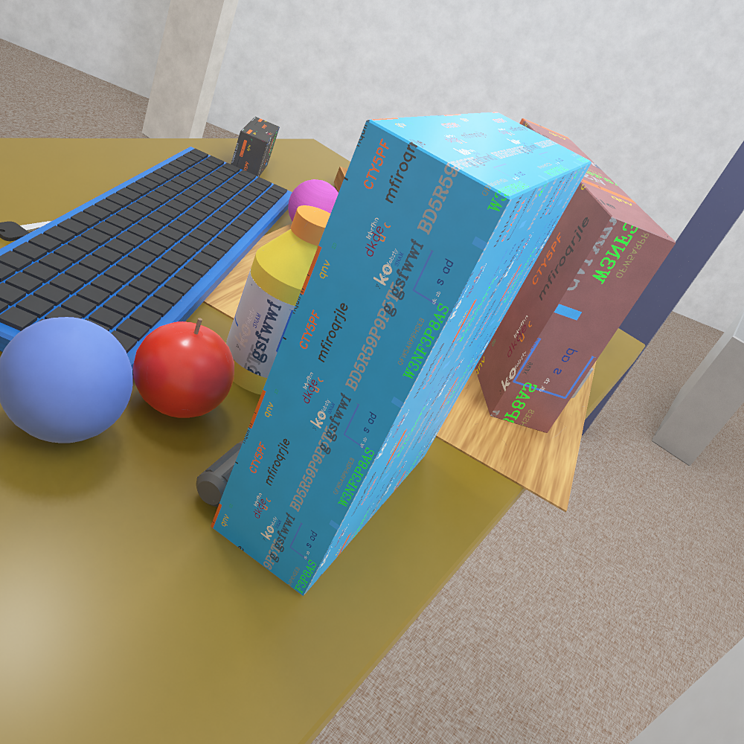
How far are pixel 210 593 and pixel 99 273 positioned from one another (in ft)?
0.88

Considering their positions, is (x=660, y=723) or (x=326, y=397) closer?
(x=326, y=397)

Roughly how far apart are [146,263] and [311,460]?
0.28 meters

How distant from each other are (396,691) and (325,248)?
3.522 ft

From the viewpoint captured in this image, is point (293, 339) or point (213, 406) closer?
point (293, 339)

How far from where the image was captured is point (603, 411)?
2.37 m

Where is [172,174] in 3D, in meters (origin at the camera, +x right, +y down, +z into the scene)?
(-0.197, -0.195, 0.690)

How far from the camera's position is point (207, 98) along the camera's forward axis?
8.626 feet

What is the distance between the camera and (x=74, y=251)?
508mm

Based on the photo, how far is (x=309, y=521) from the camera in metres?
0.34

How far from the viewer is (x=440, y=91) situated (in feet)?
10.26

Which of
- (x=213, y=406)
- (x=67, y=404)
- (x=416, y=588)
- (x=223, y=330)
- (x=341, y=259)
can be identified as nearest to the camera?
(x=341, y=259)

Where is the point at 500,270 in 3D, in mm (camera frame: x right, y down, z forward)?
(59, -46, 319)

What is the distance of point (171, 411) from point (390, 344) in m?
0.18

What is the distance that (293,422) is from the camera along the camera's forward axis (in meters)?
0.32

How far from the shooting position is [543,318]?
53.8 centimetres

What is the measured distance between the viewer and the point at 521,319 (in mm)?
574
